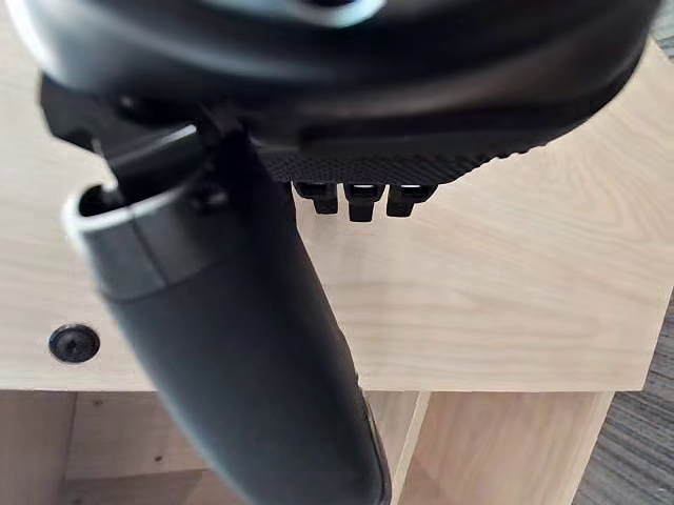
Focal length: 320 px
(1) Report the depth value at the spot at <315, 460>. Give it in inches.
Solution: Approximately 2.5 inches.
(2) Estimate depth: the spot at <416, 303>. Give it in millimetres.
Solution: Approximately 294 millimetres.
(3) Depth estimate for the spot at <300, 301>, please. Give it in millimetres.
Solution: Approximately 60 millimetres.
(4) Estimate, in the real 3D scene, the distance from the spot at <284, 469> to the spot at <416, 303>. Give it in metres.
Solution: Approximately 0.245 metres.
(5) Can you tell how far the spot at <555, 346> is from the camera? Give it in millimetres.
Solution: Approximately 378 millimetres.
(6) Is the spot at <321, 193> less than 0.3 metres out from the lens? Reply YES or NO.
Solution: YES.
